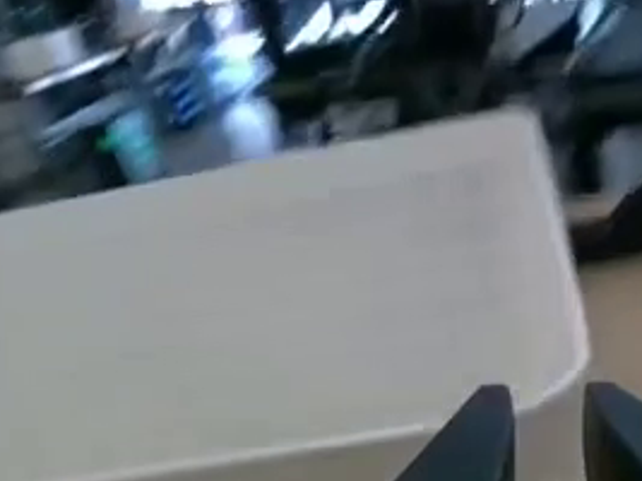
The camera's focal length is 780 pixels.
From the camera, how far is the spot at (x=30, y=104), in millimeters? 3701 mm
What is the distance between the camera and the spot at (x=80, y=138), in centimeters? 377.6 cm
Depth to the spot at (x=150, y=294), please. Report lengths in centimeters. 49.7 cm
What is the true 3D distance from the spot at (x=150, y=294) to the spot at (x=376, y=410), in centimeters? 15.3 cm
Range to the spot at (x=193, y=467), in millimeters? 185 mm
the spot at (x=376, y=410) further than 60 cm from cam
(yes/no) No
